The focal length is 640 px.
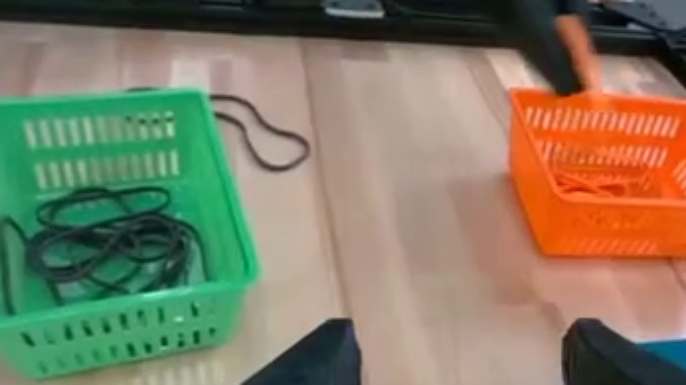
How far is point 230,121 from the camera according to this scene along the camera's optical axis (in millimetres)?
458

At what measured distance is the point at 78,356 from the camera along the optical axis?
0.283 metres

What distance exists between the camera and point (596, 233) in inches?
14.30

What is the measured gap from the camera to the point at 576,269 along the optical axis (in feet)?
1.236

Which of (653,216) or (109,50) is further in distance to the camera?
(109,50)

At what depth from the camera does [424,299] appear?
1.141 feet

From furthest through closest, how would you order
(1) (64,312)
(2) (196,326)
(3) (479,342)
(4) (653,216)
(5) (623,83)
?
(5) (623,83) > (4) (653,216) > (3) (479,342) > (2) (196,326) > (1) (64,312)

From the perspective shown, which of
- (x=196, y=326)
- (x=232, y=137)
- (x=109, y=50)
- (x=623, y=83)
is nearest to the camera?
(x=196, y=326)

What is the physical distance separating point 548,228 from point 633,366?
29.6 centimetres

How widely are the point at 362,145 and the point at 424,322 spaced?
15.7 cm

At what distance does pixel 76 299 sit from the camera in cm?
32.3

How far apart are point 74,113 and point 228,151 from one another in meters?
0.098

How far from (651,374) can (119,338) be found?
245 mm

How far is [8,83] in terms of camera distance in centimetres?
46.2

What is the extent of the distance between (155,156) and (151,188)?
0.061ft

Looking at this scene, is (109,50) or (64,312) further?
(109,50)

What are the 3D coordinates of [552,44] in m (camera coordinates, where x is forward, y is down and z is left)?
(0.253, -0.059, -0.083)

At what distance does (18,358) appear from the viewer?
0.271 metres

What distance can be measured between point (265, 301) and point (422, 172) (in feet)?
0.499

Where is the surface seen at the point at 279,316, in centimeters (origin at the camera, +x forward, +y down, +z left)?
(33.1, 6.4, 3.1)

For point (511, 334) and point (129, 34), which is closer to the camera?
point (511, 334)

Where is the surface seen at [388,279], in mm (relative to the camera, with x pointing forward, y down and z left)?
(357, 48, -26)

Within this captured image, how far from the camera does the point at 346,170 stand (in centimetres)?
42.8
